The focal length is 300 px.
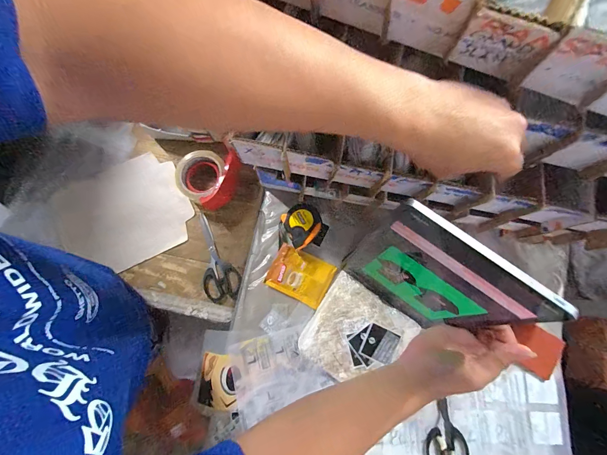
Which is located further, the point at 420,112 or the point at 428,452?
the point at 428,452

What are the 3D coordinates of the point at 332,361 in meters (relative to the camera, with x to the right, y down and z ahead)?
(0.042, 0.196, 0.437)

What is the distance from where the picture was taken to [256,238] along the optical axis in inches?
23.07

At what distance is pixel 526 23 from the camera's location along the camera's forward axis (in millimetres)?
216

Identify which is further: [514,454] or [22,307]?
[514,454]

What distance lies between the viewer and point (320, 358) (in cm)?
43.8

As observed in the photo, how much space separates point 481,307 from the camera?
313 millimetres

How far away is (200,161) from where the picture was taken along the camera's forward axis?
603 mm

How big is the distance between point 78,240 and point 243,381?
0.45m

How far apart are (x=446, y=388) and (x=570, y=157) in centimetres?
28.6

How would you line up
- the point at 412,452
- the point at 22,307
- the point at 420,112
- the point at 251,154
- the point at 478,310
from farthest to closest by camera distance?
the point at 412,452, the point at 251,154, the point at 478,310, the point at 22,307, the point at 420,112

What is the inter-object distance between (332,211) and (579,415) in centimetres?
82.7

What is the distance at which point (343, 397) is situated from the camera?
0.34m

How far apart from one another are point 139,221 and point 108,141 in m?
0.19

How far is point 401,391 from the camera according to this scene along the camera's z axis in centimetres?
32.7

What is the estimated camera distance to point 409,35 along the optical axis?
28.0cm

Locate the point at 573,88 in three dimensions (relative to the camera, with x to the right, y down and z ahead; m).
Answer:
(0.238, -0.123, 0.263)

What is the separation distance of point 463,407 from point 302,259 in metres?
0.40

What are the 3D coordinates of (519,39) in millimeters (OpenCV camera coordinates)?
(166, -145, 231)

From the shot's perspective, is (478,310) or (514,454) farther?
(514,454)

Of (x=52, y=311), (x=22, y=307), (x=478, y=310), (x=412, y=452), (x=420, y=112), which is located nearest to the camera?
(x=420, y=112)

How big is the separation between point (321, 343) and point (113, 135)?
60.9 cm

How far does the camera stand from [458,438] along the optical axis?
0.53m
